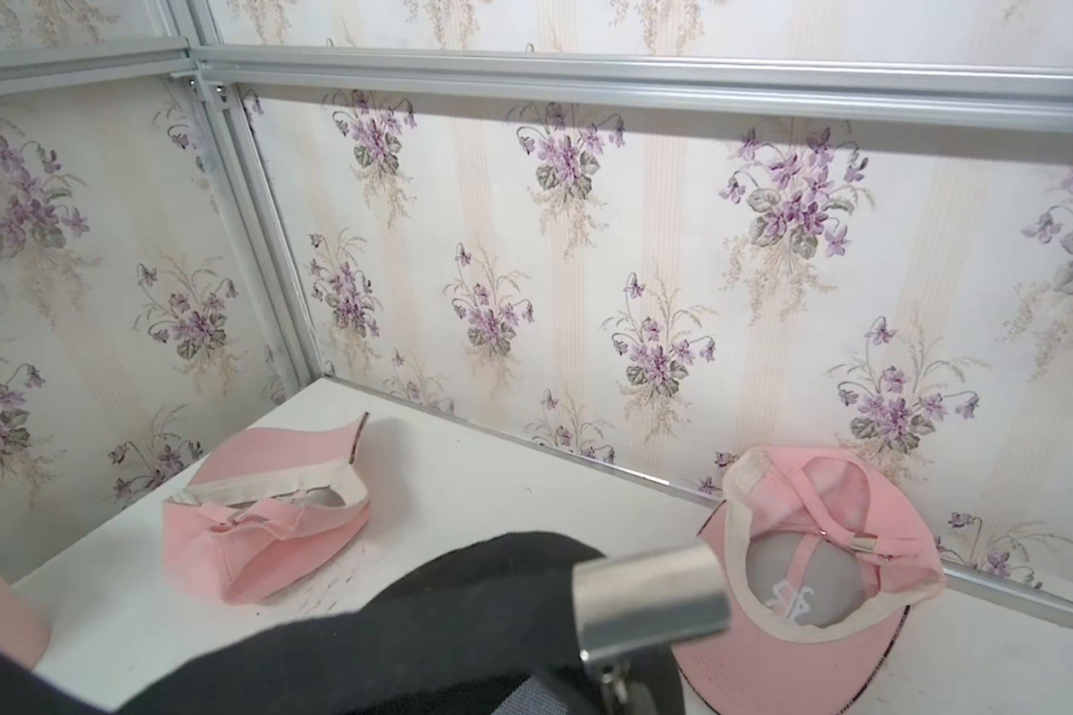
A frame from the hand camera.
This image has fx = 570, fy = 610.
Could you tell me how long the cap near [822, 545] is in the real world? (Unit: centimetres) Number only.

26.1

